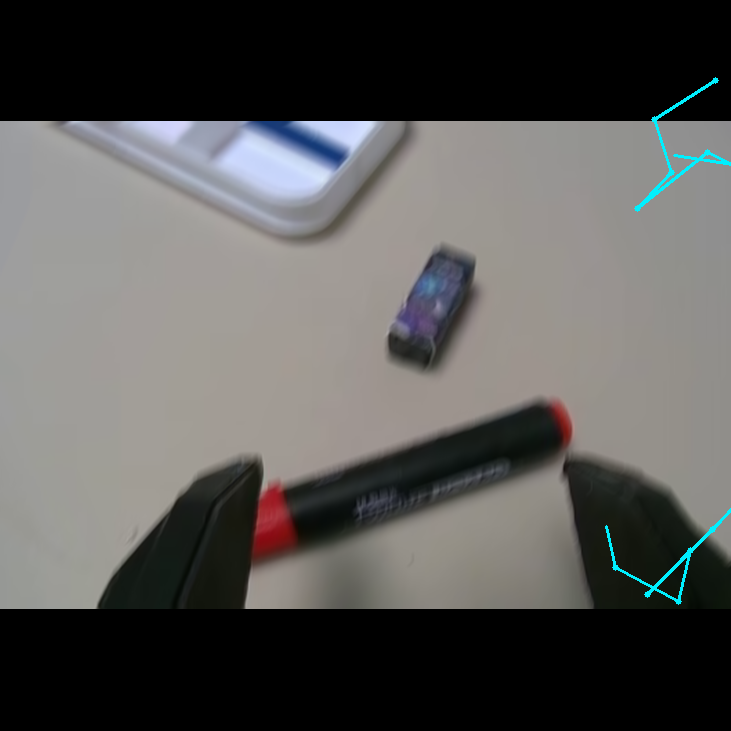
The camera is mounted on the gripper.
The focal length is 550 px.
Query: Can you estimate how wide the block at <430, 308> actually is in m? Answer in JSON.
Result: {"answer_m": 0.018}
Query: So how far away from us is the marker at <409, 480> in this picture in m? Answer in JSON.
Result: {"answer_m": 0.161}
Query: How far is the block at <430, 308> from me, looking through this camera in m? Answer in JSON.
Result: {"answer_m": 0.188}
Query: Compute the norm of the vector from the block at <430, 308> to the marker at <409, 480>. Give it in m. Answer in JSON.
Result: {"answer_m": 0.064}
